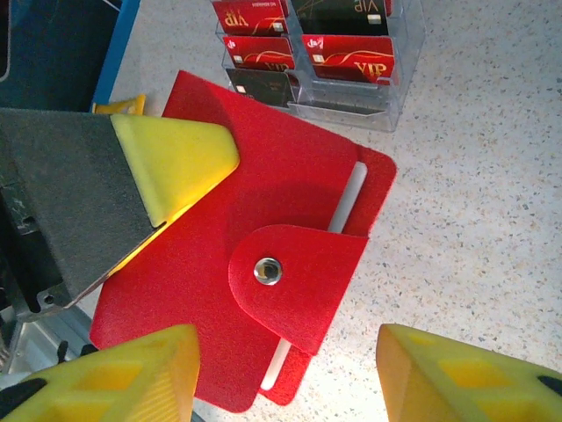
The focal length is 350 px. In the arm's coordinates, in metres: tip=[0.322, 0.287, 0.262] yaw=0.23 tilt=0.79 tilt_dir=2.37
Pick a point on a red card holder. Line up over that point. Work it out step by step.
Red card holder: at (290, 167)
Where the gripper would land: (321, 330)
Offset right in the image ~ -0.008 m
Offset up in the image ~ 0.055 m
Image right, in the arm's axes = (cos(yaw), sin(yaw)) = (cos(0.23), sin(0.23)) = (0.974, 0.228)
Image up, in the arm's axes = (-sin(yaw), cos(yaw)) = (-0.228, 0.974)
Move = offset right * image right + offset up * image up = -0.008 * (0.974, 0.228) + 0.055 * (-0.228, 0.974) = (-0.020, 0.052) m
Goal = tip + move = (0.322, 0.287) + (-0.020, 0.052) = (0.302, 0.339) m
Length of the move = sqrt((-0.020)**2 + 0.052**2) = 0.056 m
Lined up before the move (within 0.02 m)? 0.056 >= 0.02, so no
